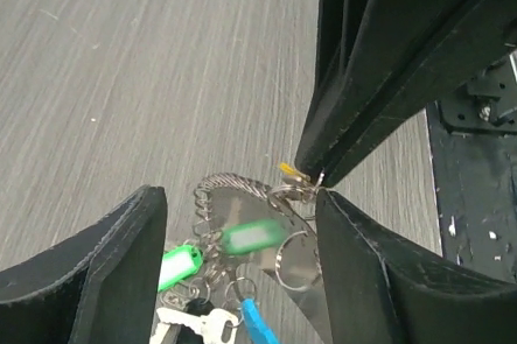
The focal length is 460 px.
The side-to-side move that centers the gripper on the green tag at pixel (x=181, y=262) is 4.1 cm left.
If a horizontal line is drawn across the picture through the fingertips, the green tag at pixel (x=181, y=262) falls below it.
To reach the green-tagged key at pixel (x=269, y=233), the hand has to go right.
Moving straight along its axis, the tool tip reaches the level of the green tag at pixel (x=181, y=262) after 4.7 cm.
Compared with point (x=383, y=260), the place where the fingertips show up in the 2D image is higher.
